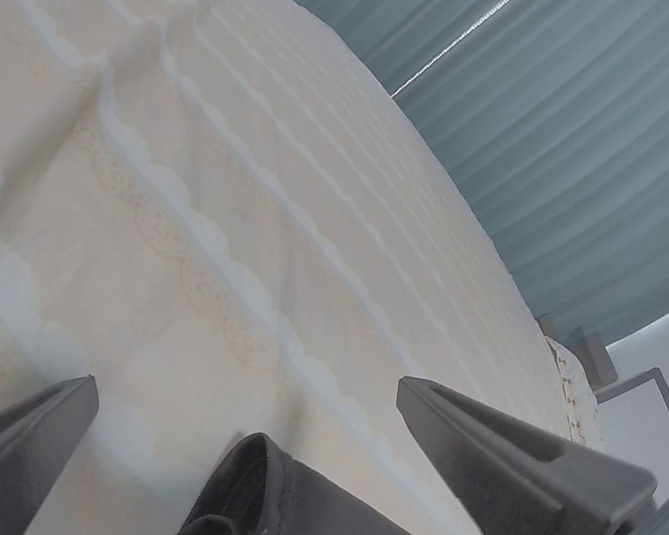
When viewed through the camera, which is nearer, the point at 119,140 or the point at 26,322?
the point at 26,322

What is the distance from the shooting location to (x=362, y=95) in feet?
2.072

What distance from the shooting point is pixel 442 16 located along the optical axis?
112.9 cm

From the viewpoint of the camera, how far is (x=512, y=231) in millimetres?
1494

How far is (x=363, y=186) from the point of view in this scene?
12.97 inches

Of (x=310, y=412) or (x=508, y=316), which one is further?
(x=508, y=316)

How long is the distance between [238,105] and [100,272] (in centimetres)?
17.2

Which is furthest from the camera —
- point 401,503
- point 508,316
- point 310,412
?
point 508,316

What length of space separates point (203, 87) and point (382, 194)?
0.228 meters

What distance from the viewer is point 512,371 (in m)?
0.524

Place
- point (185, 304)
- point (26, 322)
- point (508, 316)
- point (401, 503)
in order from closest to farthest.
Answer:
point (26, 322) < point (185, 304) < point (401, 503) < point (508, 316)

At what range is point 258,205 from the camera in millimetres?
177

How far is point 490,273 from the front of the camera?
76.6 centimetres

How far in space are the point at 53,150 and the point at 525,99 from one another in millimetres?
1570

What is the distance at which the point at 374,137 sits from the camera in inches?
19.37

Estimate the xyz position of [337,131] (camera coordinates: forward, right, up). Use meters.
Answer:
(0.357, 0.008, 0.152)

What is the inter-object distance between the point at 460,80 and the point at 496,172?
41.7 cm

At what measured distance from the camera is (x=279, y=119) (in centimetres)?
25.5

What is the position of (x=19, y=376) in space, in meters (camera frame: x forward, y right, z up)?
(0.059, -0.079, -0.032)

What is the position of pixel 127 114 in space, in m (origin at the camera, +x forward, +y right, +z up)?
(0.124, -0.096, 0.073)

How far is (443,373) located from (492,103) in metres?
1.353

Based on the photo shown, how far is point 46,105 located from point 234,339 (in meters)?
0.122

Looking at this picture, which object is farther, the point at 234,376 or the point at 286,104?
the point at 286,104
